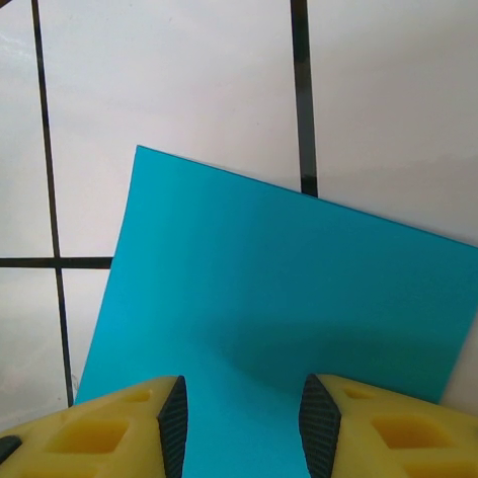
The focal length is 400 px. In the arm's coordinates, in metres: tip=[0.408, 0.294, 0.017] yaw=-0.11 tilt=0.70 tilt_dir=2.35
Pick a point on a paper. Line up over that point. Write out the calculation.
Paper: pixel (292, 294)
Spot straight below the gripper: (264, 385)
Gap right in the picture: about 0.008 m
Gap up in the picture: about 0.024 m
Picture right, in the arm's axes = (cos(yaw), sin(yaw)) = (cos(-0.11), sin(-0.11)) = (0.994, -0.110)
Picture up, in the arm's axes = (-sin(yaw), cos(yaw)) = (0.110, 0.994)
Move = gap right * picture right + gap up * picture up = 0.008 * (0.994, -0.110) + 0.024 * (0.110, 0.994) = (0.011, 0.023) m
Target = tip + move = (0.408, 0.294) + (0.011, 0.023) = (0.419, 0.317) m
Length of the move = sqrt(0.011^2 + 0.023^2) = 0.025 m
Lined up before the move (within 0.02 m)? 0.025 >= 0.02, so no
